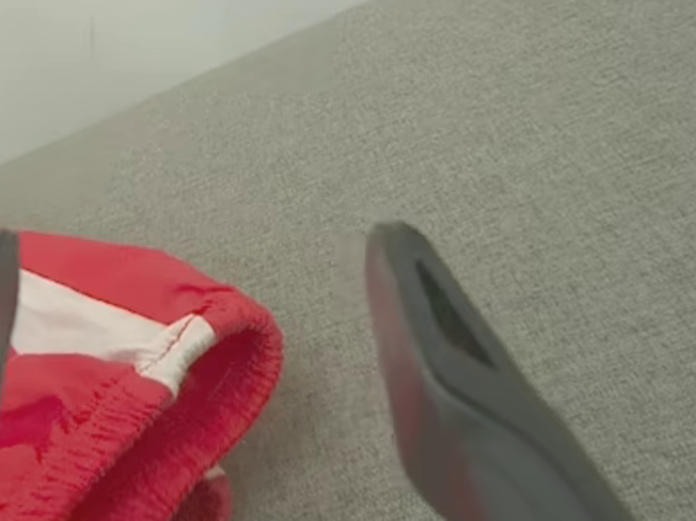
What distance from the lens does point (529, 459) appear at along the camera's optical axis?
0.079 m

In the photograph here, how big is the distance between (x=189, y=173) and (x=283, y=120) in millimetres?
47

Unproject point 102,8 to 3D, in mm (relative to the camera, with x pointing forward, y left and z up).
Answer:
(601, 176, 183)

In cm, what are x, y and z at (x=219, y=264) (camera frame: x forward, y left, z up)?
(30.0, 4.5, -0.1)

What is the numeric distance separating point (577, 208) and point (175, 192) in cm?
16.3

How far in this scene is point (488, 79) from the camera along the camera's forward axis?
33.5 centimetres

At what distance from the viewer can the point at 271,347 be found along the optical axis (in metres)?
0.224

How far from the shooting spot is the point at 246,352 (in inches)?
8.78

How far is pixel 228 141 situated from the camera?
1.221ft

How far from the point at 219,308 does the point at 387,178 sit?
103mm

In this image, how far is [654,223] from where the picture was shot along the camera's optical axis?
9.85 inches

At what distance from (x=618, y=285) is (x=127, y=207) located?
0.202 m

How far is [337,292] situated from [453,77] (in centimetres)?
12.0

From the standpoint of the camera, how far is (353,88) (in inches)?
14.65

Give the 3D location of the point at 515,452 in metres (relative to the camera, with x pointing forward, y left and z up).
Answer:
(0.079, -0.014, -0.017)

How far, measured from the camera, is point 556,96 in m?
0.310

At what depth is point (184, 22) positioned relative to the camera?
0.614m
